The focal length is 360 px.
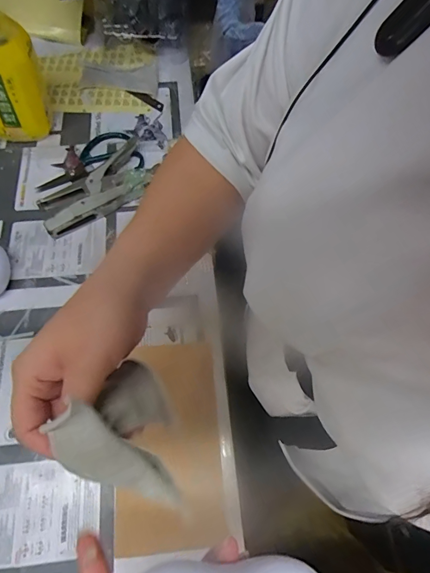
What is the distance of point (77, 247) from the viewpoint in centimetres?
48.6

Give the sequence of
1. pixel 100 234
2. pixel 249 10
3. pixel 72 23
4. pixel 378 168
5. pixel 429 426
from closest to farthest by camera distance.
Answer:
pixel 429 426 → pixel 378 168 → pixel 100 234 → pixel 249 10 → pixel 72 23

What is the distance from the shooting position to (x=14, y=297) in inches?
17.72

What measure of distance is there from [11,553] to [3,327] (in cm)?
23.9

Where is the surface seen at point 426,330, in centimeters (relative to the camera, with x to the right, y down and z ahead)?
(8.7, 1.8, 15.1)

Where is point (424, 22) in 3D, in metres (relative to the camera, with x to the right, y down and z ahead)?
(0.084, -0.107, 0.148)

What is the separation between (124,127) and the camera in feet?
1.887

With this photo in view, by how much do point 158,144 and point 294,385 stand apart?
43.5cm

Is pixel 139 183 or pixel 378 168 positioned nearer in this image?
pixel 378 168

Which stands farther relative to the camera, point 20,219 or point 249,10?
point 249,10

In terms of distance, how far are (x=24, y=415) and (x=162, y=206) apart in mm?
160

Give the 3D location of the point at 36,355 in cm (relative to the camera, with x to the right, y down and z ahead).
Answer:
(-10.0, 3.9, 19.5)

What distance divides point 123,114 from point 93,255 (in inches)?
10.47

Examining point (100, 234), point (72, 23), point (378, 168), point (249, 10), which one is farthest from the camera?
point (72, 23)

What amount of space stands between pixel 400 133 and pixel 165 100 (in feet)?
1.750

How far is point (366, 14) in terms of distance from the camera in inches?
6.86

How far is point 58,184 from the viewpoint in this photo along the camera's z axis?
0.520 m

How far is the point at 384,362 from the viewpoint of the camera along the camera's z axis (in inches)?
6.38

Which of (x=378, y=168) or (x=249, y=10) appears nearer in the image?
(x=378, y=168)

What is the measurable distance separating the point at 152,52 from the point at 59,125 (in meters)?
0.215

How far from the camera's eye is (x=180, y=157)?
0.976 ft

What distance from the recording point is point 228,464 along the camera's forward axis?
38.5 cm

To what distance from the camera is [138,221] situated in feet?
0.823
